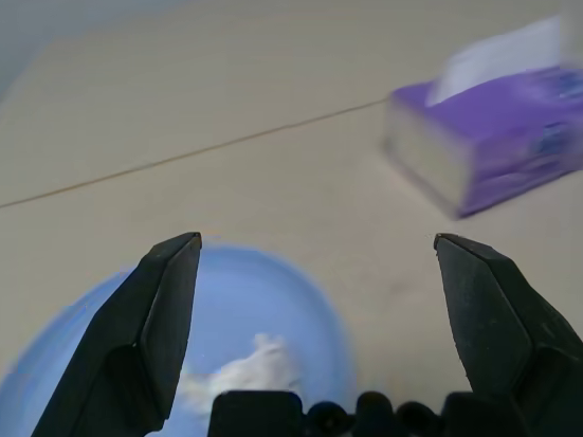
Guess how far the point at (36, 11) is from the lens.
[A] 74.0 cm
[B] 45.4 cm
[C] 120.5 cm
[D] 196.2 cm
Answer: [C] 120.5 cm
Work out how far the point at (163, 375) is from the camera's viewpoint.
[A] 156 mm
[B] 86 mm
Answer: [B] 86 mm
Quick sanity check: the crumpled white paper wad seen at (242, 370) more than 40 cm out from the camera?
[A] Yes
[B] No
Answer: [B] No
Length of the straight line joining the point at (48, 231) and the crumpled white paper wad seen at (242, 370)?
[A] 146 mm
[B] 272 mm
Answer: [B] 272 mm
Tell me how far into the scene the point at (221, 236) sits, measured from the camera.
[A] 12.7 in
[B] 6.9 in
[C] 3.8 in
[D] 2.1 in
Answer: [A] 12.7 in
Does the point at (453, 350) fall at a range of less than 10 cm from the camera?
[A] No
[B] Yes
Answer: [A] No
